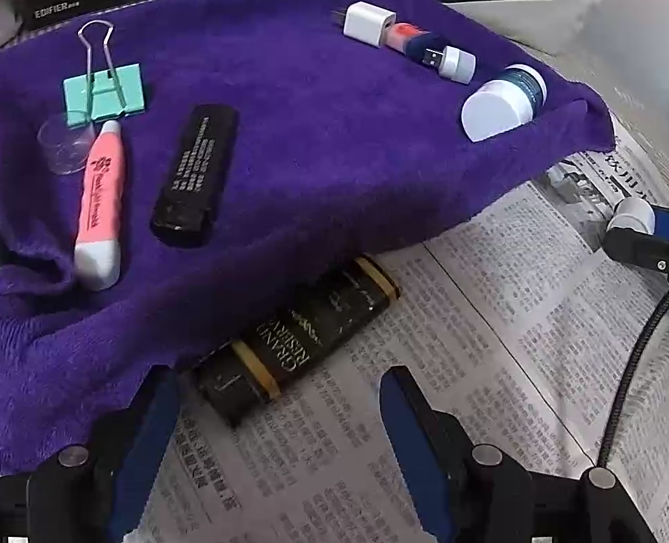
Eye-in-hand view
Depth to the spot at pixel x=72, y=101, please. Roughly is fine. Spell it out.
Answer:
seventeen centimetres
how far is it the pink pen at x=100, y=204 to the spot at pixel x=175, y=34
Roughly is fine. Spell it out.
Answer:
fifteen centimetres
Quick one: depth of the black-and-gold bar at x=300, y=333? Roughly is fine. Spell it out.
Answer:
thirteen centimetres
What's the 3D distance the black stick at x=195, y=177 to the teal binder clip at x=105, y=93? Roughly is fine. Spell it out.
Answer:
eight centimetres
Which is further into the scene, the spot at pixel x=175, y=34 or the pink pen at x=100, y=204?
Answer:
the spot at pixel x=175, y=34
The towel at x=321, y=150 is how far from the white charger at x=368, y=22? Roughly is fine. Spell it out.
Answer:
fourteen centimetres
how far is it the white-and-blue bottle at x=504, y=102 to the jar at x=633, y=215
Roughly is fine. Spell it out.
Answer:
ten centimetres
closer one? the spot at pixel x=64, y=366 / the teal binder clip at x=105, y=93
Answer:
the spot at pixel x=64, y=366
